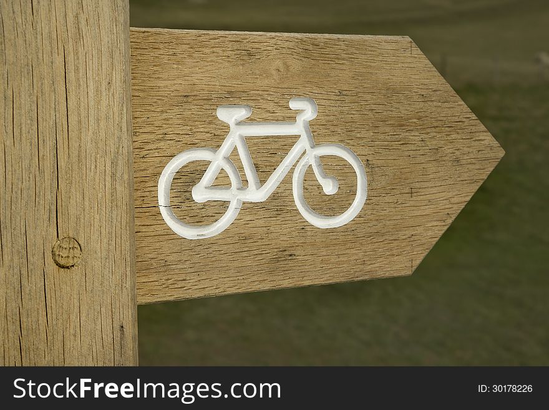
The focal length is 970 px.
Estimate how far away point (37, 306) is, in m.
0.572
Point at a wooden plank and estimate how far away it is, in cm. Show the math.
Pixel: (350, 113)
Edges: (135, 163), (502, 151)
Apparent size = √((502 - 135)² + (163 - 151)²) = 367 px
True size ≈ 24.8 cm
Depth = focal length × true size / apparent size = 970 × 24.8 / 367 = 65.5 cm
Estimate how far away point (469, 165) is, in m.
0.718
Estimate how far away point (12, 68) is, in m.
0.559
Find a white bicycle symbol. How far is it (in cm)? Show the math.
Pixel: (252, 176)
Edges: (158, 186), (355, 156)
Apparent size = √((355 - 158)² + (186 - 156)²) = 199 px
True size ≈ 13.1 cm
Depth = focal length × true size / apparent size = 970 × 13.1 / 199 = 63.9 cm
